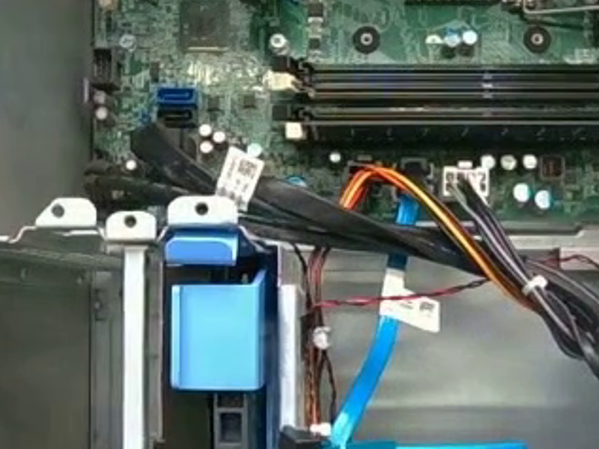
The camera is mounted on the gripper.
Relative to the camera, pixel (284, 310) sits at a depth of 7.8 inches.
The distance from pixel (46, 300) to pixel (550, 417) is 8.8 inches.
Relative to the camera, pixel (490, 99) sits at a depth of 12.5 inches.
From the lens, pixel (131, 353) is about 7.5 inches away.
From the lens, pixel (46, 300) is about 11.6 inches away.
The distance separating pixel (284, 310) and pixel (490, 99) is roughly 6.5 inches.
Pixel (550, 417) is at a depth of 13.0 inches.
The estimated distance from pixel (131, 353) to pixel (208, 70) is 7.1 inches.
